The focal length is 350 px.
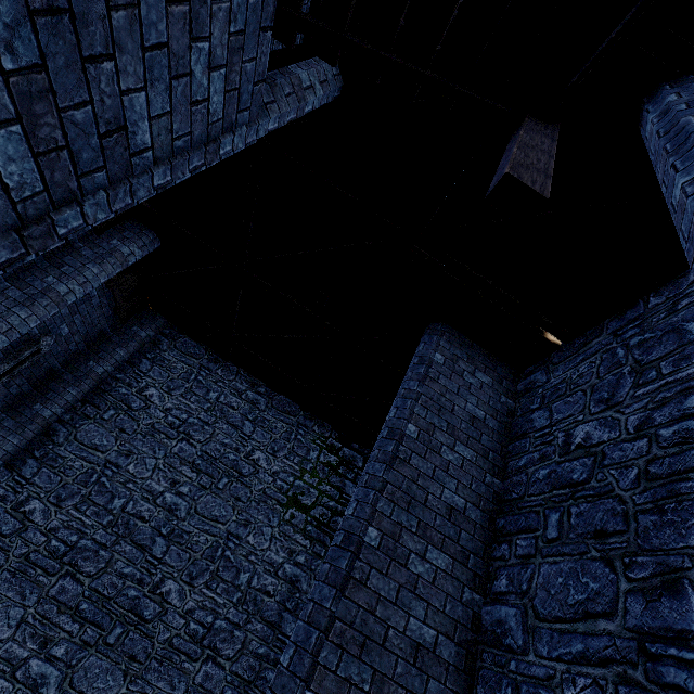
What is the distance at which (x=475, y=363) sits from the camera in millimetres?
6105

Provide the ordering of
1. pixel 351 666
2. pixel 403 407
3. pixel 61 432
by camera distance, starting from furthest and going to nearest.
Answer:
pixel 61 432
pixel 403 407
pixel 351 666

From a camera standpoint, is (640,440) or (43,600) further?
(43,600)

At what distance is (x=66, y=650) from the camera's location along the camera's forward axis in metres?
6.84

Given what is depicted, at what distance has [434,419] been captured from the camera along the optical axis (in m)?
5.18

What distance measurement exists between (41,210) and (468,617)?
17.4ft

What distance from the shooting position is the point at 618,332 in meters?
4.66

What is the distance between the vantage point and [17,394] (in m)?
8.23

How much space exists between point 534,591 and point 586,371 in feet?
9.36

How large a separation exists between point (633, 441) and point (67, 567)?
10429mm

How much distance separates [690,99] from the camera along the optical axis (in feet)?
9.03

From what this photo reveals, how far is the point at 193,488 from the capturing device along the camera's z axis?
29.6 ft

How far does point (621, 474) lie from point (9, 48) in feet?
17.1

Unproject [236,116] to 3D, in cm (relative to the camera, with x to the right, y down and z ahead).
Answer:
(-94, -197, 296)

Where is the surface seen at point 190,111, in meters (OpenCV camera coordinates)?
(-1.11, -1.68, 2.47)

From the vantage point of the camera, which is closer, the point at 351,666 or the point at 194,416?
the point at 351,666

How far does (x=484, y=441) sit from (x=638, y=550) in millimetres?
2413

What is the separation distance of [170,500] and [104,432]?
2488 mm

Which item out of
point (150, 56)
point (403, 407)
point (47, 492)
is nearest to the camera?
point (150, 56)

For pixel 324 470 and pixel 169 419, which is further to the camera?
pixel 324 470

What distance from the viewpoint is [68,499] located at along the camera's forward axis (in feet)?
26.3

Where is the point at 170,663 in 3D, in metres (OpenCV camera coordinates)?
(-3.68, 6.60, 7.25)

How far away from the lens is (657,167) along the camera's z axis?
2711 millimetres
